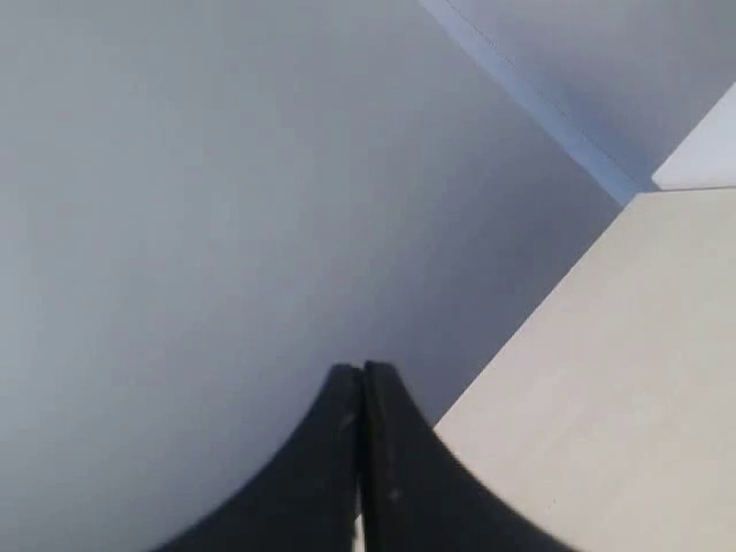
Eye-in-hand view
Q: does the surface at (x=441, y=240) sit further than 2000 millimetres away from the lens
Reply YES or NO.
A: NO
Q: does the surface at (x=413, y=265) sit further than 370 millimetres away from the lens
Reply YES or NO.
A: YES
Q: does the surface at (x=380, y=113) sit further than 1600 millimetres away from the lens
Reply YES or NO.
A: NO
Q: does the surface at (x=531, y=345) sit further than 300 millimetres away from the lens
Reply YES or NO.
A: YES
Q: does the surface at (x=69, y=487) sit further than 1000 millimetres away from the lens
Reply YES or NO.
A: NO
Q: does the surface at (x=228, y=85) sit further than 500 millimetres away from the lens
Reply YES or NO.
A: YES
